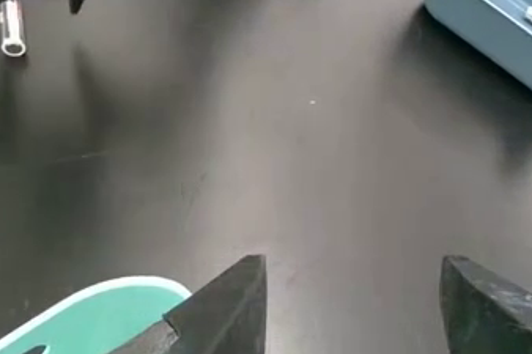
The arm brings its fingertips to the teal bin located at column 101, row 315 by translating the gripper 8.9 centimetres to the left, 5.9 centimetres down and 7.4 centimetres forward.
